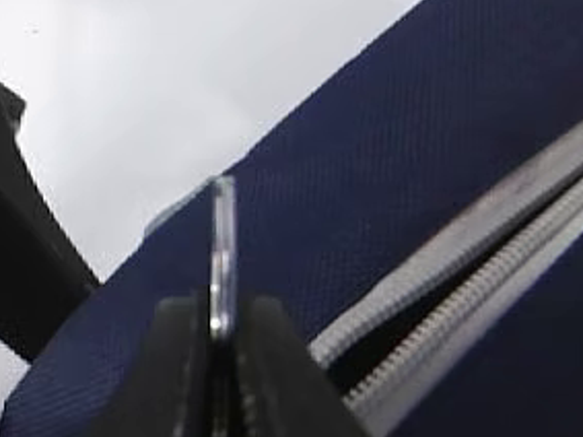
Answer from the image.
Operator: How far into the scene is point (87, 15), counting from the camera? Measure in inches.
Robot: about 24.3 inches
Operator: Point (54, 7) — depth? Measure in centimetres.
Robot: about 62.8 centimetres
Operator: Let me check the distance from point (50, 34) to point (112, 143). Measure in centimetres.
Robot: about 11.0 centimetres
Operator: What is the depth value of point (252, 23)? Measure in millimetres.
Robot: about 576 millimetres
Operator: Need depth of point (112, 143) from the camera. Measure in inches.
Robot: about 21.7 inches
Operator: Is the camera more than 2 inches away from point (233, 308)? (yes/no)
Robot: yes
